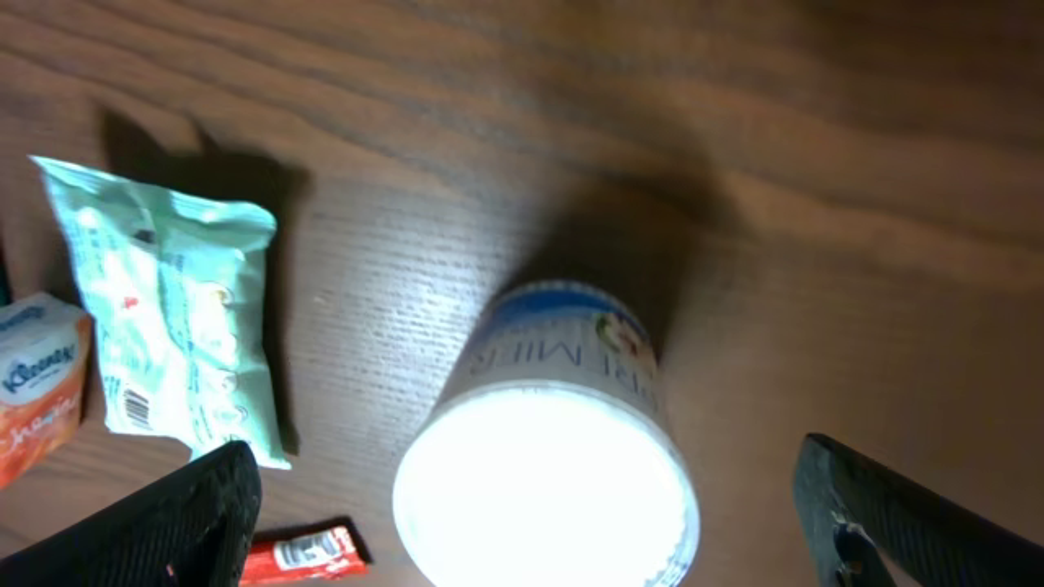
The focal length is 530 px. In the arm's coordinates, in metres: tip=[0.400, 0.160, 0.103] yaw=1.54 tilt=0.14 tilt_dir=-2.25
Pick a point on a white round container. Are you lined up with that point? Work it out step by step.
White round container: pixel (545, 496)
Spot straight below the gripper: (534, 379)
Gap right in the picture ≈ 0.004 m
Gap up in the picture ≈ -0.030 m
Picture right, in the arm's axes = (cos(yaw), sin(yaw)) = (cos(1.54), sin(1.54)) = (0.031, 1.000)
Picture up, in the arm's axes = (-sin(yaw), cos(yaw)) = (-1.000, 0.031)
Move = gap right · picture right + gap up · picture up = 0.004 · (0.031, 1.000) + (-0.030) · (-1.000, 0.031) = (0.030, 0.003) m
New position = tip + move = (0.400, 0.160) + (0.030, 0.003) = (0.430, 0.163) m
Distance to move = √(0.030² + 0.003²) = 0.030 m
Lined up (within 0.02 m)? 0.030 ≥ 0.02, so no
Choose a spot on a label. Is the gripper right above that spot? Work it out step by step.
Label: pixel (557, 335)
Spot straight below the gripper: (534, 379)
Gap right in the picture ≈ 0.005 m
Gap up in the picture ≈ 0.001 m
Picture right, in the arm's axes = (cos(yaw), sin(yaw)) = (cos(1.54), sin(1.54)) = (0.031, 1.000)
Picture up, in the arm's axes = (-sin(yaw), cos(yaw)) = (-1.000, 0.031)
Move = gap right · picture right + gap up · picture up = 0.005 · (0.031, 1.000) + 0.001 · (-1.000, 0.031) = (-0.001, 0.005) m
New position = tip + move = (0.400, 0.160) + (-0.001, 0.005) = (0.399, 0.165) m
Distance to move = √((-0.001)² + 0.005²) = 0.005 m
Lined up (within 0.02 m)? 0.005 < 0.02, so yes
